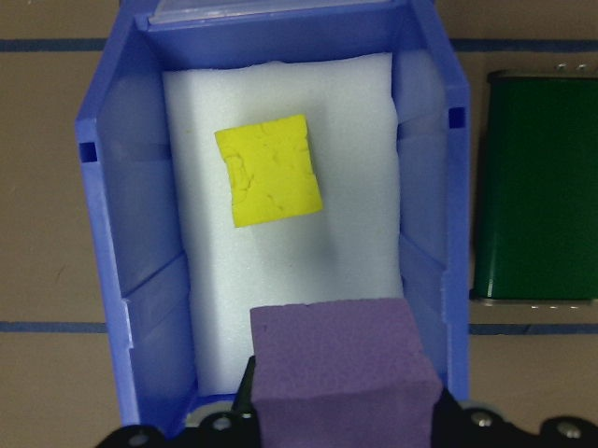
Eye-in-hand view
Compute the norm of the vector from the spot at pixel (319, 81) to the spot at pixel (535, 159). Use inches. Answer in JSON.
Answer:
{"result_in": 6.3}
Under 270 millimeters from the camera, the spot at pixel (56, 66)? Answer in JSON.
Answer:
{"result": false}
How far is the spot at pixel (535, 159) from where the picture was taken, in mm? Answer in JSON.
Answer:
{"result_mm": 292}
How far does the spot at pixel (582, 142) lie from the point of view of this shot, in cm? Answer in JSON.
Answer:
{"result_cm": 28.9}
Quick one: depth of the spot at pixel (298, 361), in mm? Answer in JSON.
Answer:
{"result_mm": 144}
